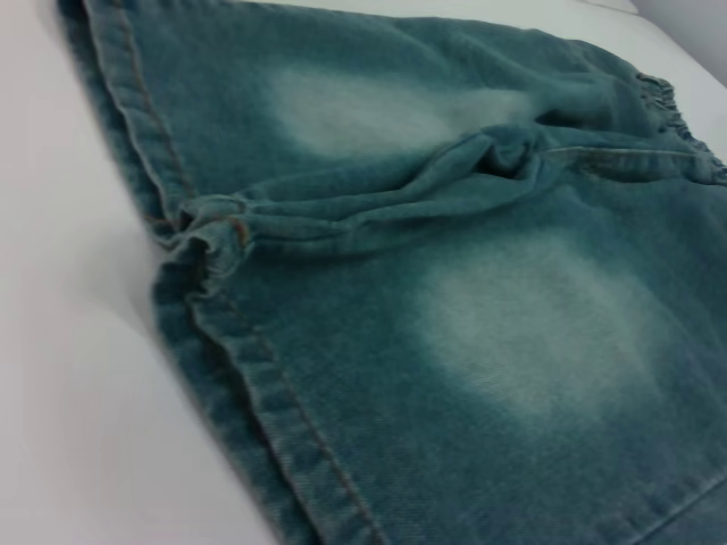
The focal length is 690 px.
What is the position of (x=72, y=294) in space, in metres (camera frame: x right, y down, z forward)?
(-0.090, 0.006, 0.219)

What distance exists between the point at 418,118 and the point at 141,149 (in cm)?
17.7

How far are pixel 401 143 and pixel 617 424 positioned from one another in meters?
0.171

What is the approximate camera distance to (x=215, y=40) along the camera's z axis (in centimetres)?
35.0

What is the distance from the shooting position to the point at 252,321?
24.0cm

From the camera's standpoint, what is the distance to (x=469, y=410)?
0.263 metres

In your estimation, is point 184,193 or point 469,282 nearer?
point 184,193

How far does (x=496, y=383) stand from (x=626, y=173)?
0.245 m

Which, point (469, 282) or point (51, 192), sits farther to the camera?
point (469, 282)

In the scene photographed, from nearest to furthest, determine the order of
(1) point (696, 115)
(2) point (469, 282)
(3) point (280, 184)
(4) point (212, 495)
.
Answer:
(4) point (212, 495), (3) point (280, 184), (2) point (469, 282), (1) point (696, 115)

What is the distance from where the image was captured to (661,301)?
0.388 m

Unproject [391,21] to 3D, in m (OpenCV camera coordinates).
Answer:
(0.023, -0.168, 0.457)

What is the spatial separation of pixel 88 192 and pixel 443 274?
0.152m

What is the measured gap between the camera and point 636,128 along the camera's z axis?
0.520 meters

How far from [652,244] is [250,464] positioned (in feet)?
1.051

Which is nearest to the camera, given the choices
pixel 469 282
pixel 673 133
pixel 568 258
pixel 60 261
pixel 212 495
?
pixel 212 495

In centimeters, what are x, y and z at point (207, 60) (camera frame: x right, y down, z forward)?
(-7.3, -10.5, 33.8)

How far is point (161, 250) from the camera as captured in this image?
0.248m

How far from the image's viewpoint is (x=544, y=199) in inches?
15.38

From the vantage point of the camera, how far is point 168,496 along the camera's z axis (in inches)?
7.52

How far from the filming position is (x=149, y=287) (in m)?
0.235

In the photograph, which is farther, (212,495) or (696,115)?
(696,115)

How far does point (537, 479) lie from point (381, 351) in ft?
0.242
